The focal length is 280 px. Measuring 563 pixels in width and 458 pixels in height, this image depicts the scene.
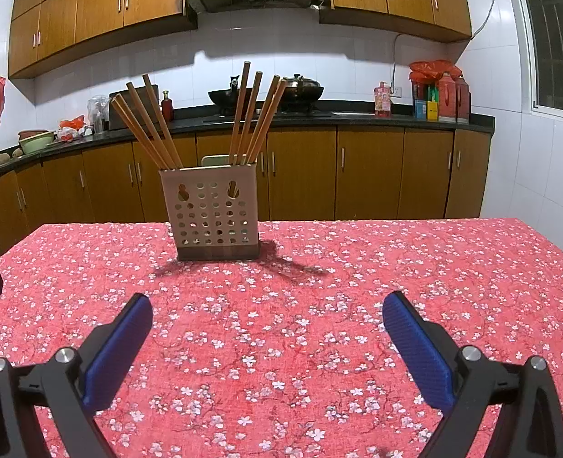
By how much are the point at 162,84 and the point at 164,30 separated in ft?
1.367

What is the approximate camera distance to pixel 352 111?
6.272ft

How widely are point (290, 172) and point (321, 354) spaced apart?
4.378ft

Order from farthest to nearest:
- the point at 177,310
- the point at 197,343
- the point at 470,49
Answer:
the point at 470,49, the point at 177,310, the point at 197,343

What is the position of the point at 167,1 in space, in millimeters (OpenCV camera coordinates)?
(-678, -1386, 1183)

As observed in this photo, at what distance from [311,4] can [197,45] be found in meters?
0.889

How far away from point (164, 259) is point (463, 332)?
0.429 metres

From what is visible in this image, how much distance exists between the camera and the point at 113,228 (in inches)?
20.14

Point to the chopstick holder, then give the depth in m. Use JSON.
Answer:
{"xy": [215, 213], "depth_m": 0.386}

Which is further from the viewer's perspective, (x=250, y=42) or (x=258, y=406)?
(x=250, y=42)

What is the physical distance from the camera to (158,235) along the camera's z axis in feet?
1.597

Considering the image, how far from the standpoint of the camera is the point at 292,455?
0.517 feet

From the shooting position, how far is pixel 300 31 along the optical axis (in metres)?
1.652

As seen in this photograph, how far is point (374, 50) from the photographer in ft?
5.668

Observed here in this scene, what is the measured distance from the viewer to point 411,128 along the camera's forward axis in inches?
57.08

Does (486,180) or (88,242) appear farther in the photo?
(486,180)

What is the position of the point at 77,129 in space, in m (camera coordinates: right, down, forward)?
(-1.615, -0.780, 1.684)

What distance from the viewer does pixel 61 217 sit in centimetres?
150.1
